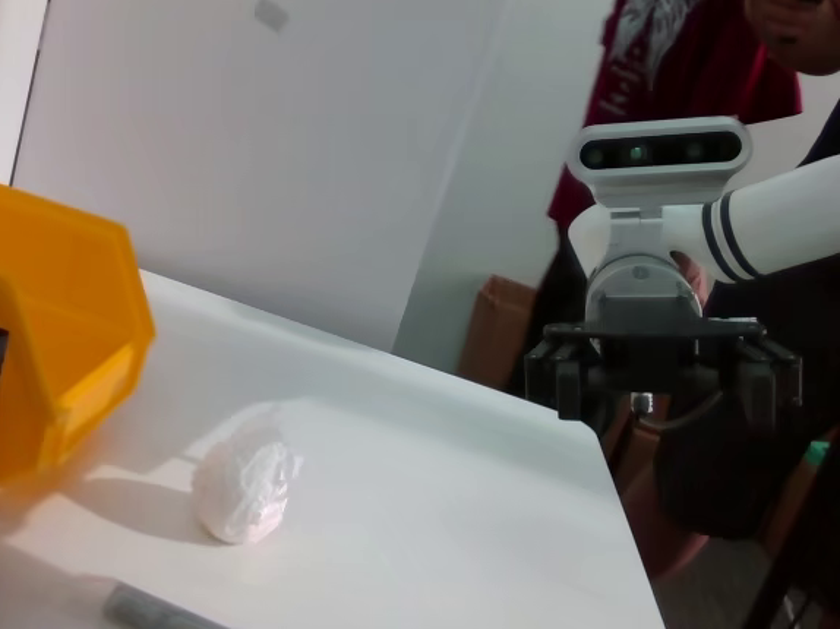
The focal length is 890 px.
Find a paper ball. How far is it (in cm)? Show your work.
Location: (245, 486)
Opposite edges: (199, 522), (292, 450)
Size in the image = sqrt((292 - 199)^2 + (522 - 450)^2) = 118 px
Real size ≈ 6.5 cm
Depth = focal length * real size / size in the image = 890 * 6.5 / 118 = 49.0 cm
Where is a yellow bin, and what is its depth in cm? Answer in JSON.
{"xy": [44, 318], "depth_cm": 53.7}
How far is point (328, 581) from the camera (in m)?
0.468
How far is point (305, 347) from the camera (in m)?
0.787
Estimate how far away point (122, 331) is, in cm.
53.5
